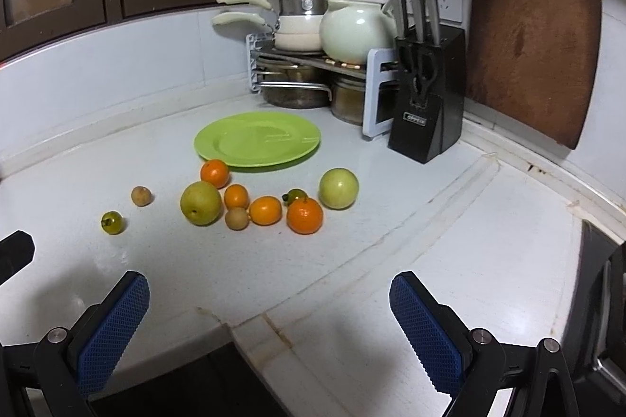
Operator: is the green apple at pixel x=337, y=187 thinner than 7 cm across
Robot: yes
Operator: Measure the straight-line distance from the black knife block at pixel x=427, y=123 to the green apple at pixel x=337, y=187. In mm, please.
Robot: 213
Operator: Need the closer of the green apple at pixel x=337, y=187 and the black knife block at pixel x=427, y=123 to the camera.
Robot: green apple
